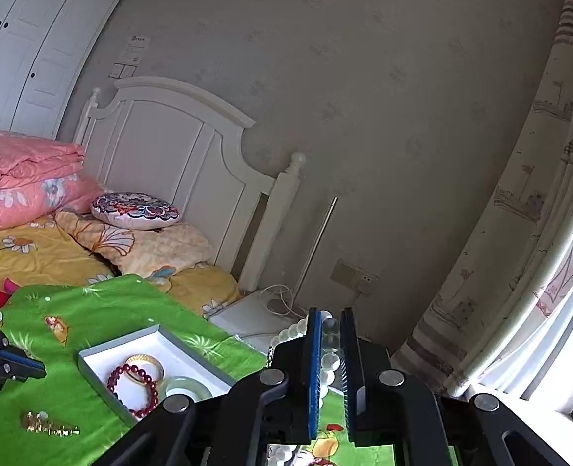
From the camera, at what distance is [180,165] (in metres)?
1.331

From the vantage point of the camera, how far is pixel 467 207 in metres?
1.008

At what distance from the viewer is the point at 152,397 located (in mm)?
331

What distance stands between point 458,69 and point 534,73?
38.9 centimetres

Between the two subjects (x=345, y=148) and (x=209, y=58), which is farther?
(x=209, y=58)

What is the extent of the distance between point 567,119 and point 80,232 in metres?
1.730

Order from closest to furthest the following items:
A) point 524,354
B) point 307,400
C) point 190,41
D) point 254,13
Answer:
1. point 307,400
2. point 524,354
3. point 254,13
4. point 190,41

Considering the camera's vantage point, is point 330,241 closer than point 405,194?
No

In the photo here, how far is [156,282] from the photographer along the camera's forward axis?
3.068 feet

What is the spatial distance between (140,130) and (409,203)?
1.353m

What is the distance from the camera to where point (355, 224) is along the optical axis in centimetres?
114.7

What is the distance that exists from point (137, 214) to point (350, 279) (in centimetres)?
84.8

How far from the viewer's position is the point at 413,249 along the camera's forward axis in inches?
42.70

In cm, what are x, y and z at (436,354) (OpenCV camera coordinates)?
(42.2, 35.1, 75.0)

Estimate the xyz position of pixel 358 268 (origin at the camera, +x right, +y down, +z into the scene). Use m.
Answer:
(0.277, 0.139, 1.153)

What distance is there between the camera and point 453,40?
0.984 m

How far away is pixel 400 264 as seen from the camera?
1.102 meters

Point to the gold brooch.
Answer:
(49, 424)
